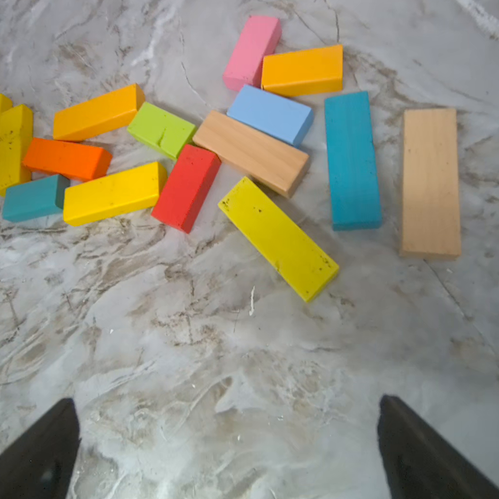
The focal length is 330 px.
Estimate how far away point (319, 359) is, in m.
0.20
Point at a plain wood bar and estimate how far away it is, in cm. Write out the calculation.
Location: (429, 181)
Endpoints: (430, 108), (430, 257)
Apparent size = 257 − 108 = 149 px
Real size ≈ 9.0 cm
Distance = focal length × real size / apparent size = 330 × 9.0 / 149 = 19.9 cm
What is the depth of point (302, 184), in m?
0.23
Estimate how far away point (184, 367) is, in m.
0.22
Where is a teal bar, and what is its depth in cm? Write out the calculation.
Location: (351, 159)
Endpoints: (345, 94), (358, 228)
Apparent size = √((358 − 345)² + (228 − 94)²) = 135 px
Real size ≈ 9.0 cm
Distance = focal length × real size / apparent size = 330 × 9.0 / 135 = 22.0 cm
